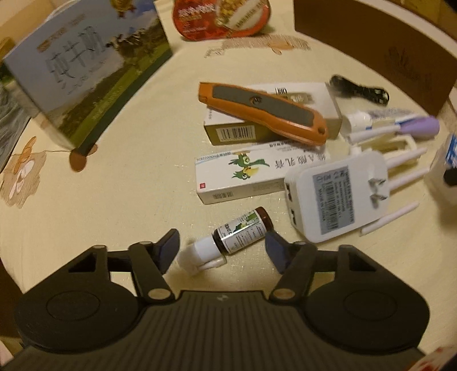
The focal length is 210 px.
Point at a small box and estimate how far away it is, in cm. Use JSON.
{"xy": [253, 170], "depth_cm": 18.5}
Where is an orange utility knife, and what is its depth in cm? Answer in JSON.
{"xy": [286, 118], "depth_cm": 17.2}
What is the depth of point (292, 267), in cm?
7.8
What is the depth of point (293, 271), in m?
0.075
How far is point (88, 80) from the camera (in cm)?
23.7
